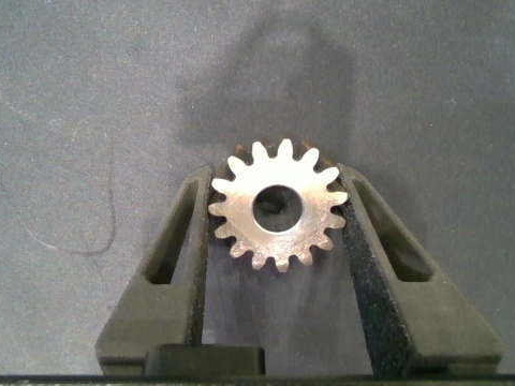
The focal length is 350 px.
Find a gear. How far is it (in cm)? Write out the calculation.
Location: (283, 175)
Edge pixels: (271, 256), (285, 139)
Size in the image = sqrt((285 - 271)^2 + (256 - 139)^2) = 118 px
Actual size: about 3.8 cm
Distance from the camera = focal length * actual size / size in the image = 350 * 3.8 / 118 = 11.3 cm
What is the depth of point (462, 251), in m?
0.13
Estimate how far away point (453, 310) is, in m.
0.07
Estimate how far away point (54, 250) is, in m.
0.14
